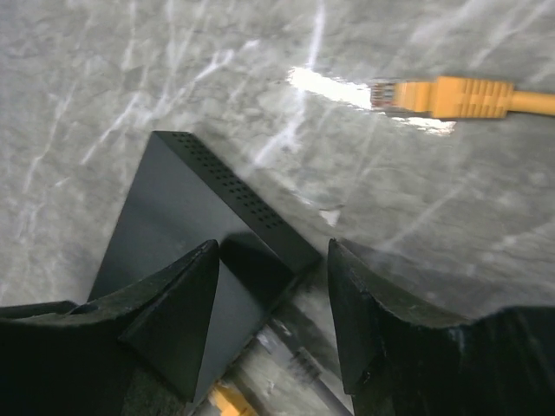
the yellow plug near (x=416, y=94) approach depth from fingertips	2.1cm
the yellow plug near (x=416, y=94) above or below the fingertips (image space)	above
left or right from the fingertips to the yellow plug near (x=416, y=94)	right
